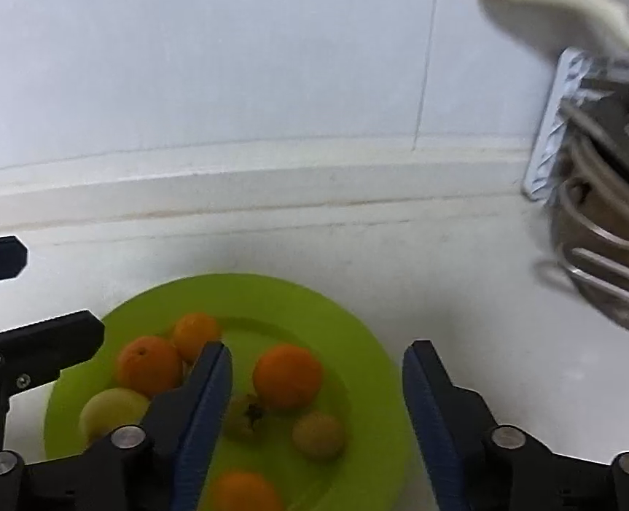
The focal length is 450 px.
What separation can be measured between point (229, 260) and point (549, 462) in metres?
0.314

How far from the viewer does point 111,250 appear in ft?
1.198

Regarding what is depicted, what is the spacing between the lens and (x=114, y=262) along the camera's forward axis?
0.355 metres

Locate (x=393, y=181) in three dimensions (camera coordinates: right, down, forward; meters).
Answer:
(0.073, -0.068, 0.407)

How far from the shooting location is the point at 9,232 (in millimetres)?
381

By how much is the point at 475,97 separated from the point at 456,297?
0.181 meters

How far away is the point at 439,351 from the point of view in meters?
0.301

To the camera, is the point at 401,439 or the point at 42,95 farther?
the point at 42,95

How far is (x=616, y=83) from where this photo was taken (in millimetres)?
321

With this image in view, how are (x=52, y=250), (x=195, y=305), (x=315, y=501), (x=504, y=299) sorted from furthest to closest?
(x=52, y=250) → (x=504, y=299) → (x=195, y=305) → (x=315, y=501)

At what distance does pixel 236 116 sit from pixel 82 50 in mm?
142

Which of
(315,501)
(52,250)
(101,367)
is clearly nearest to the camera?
(315,501)

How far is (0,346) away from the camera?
10.3 centimetres

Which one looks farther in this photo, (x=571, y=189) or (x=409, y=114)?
(x=409, y=114)

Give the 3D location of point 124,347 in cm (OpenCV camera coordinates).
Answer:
(-12.7, 6.3, 28.0)

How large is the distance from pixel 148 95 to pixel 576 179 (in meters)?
0.351

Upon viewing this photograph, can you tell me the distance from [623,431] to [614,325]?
3.91 inches

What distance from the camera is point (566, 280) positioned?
348mm

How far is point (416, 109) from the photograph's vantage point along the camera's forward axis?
0.375m

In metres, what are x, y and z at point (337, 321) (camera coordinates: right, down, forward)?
(0.015, 0.044, 0.296)

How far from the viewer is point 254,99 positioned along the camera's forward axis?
35.1 cm

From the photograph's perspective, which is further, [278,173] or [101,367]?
[278,173]

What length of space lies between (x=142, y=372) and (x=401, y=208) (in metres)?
0.274
